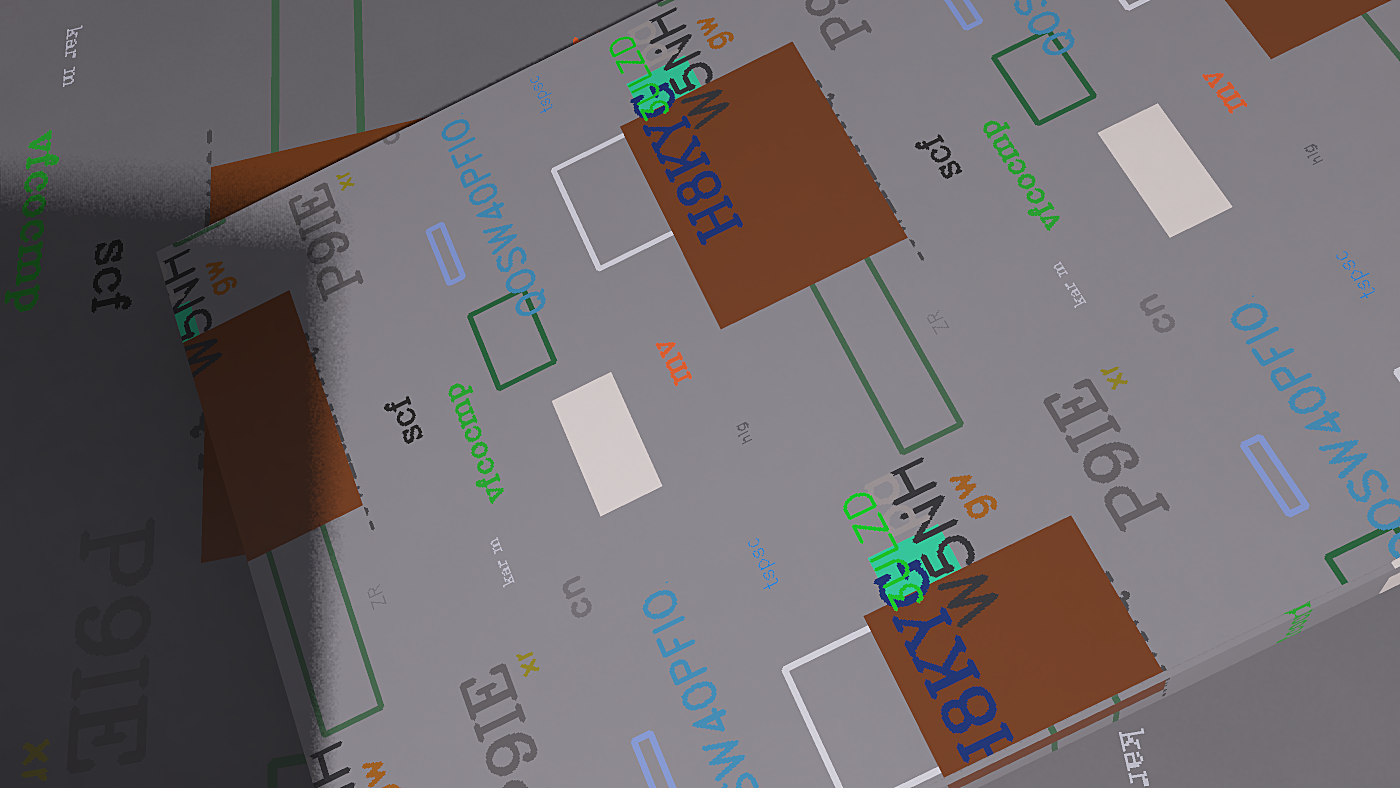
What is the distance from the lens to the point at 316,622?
259 millimetres

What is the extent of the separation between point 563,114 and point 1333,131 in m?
0.14

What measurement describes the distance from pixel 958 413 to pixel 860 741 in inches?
2.18

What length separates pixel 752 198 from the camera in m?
0.27

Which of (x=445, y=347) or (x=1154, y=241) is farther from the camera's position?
(x=445, y=347)

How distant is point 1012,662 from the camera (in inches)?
9.10

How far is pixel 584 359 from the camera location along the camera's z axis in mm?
268

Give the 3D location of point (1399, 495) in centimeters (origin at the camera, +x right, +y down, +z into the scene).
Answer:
(10.4, 1.5, 22.9)

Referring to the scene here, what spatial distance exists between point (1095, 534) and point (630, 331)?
0.283 feet

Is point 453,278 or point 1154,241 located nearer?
point 1154,241

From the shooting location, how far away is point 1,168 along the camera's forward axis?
0.34 metres

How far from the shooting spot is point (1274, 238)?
0.25 metres

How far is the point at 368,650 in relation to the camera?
0.835 ft

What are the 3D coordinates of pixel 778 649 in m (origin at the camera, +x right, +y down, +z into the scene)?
(0.012, 0.040, 0.240)

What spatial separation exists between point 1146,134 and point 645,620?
0.388 ft

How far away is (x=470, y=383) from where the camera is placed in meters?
0.27

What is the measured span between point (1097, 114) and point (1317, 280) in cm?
4.7

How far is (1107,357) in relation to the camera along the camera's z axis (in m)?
0.25

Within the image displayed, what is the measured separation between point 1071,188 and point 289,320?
0.469 ft

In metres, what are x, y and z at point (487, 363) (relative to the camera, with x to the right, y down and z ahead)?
(-0.038, -0.005, 0.272)
